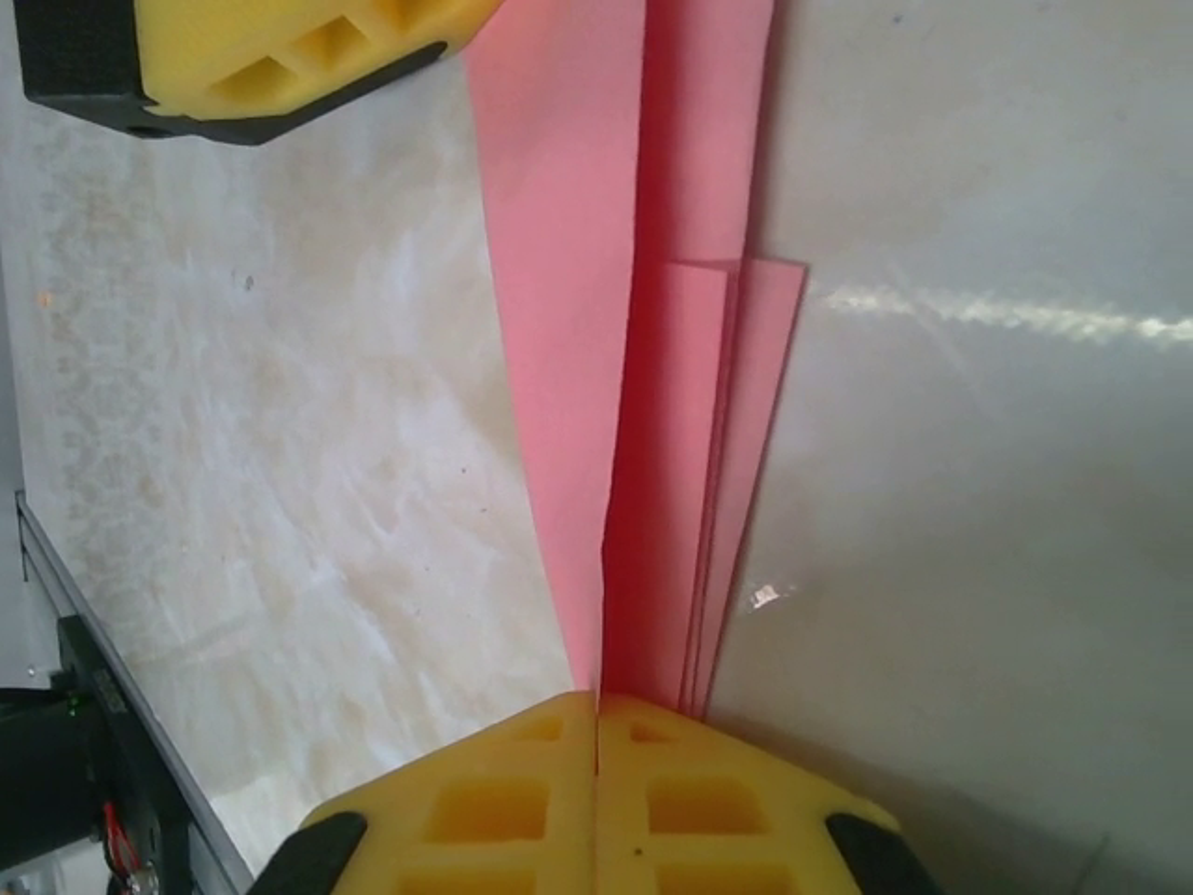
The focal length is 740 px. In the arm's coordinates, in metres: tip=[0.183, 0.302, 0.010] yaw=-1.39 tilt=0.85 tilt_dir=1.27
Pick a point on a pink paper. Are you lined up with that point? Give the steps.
Pink paper: at (681, 312)
Going straight down, the gripper lands at: (616, 725)
Error right in the image: about 0.013 m
Error up in the image: about 0.053 m
Image right, in the arm's axes = (cos(yaw), sin(yaw)) = (cos(-1.39), sin(-1.39)) = (0.180, -0.984)
Image up, in the arm's axes = (-sin(yaw), cos(yaw)) = (0.984, 0.180)
Move = error right * image right + error up * image up = 0.013 * (0.180, -0.984) + 0.053 * (0.984, 0.180) = (0.054, -0.003) m
Goal = tip + move = (0.183, 0.302) + (0.054, -0.003) = (0.237, 0.299) m
Length of the move = sqrt(0.054^2 + (-0.003)^2) = 0.054 m
Lined up (within 0.02 m)? 0.054 >= 0.02, so no
